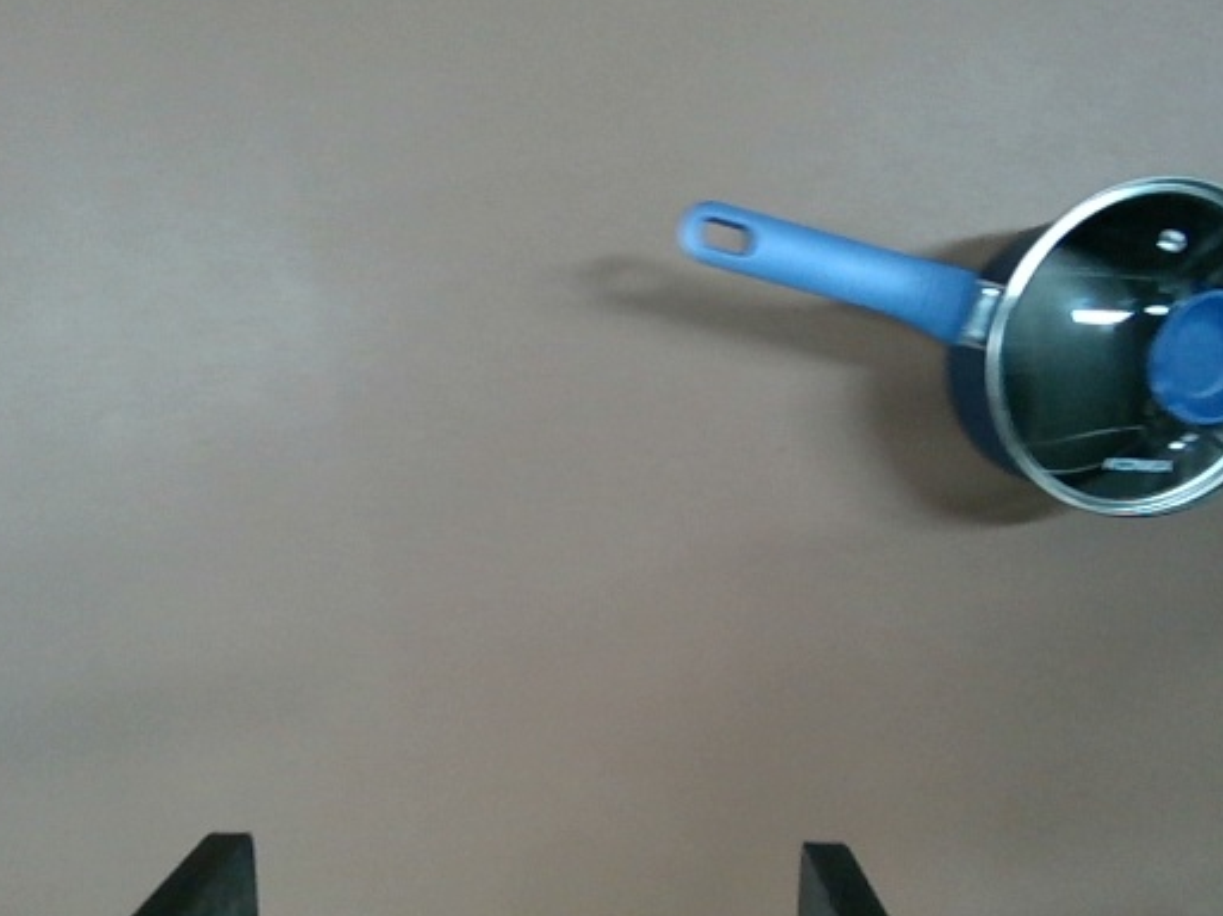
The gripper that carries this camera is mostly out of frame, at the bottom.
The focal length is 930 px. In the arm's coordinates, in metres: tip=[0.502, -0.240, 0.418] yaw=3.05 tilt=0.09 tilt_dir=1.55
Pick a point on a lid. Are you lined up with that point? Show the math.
Lid: pixel (1159, 342)
Going straight down, the gripper lands at: (566, 522)
Offset right in the picture ≈ 0.284 m
Offset up in the picture ≈ 0.103 m
Picture right, in the arm's axes = (cos(yaw), sin(yaw)) = (cos(3.05), sin(3.05)) = (-0.996, 0.091)
Picture up, in the arm's axes = (-sin(yaw), cos(yaw)) = (-0.091, -0.996)
Move = offset right × picture right + offset up × picture up = 0.284 × (-0.996, 0.091) + 0.103 × (-0.091, -0.996) = (-0.292, -0.077) m
Target = tip + move = (0.502, -0.240) + (-0.292, -0.077) = (0.210, -0.317) m
Distance to move = √((-0.292)² + (-0.077)²) = 0.302 m
Lined up (within 0.02 m)? 0.302 ≥ 0.02, so no
